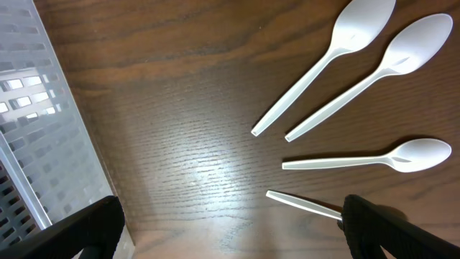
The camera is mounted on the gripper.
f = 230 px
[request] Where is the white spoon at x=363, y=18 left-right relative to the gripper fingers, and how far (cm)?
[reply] 11.1 centimeters to the right or so.
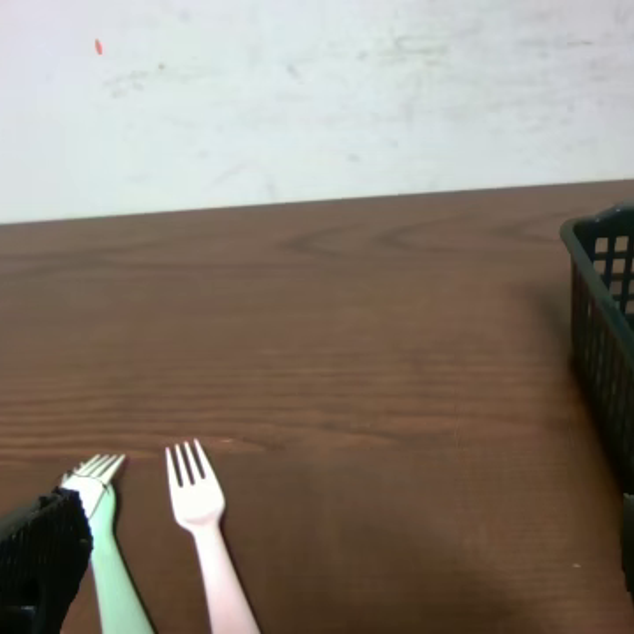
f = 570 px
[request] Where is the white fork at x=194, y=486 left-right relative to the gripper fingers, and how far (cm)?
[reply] 8.2 centimeters to the left or so.
